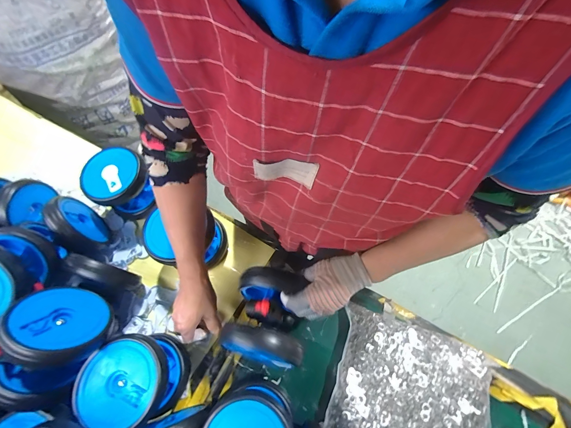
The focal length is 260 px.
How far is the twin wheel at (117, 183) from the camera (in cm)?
58.9
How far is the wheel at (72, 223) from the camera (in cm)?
55.7
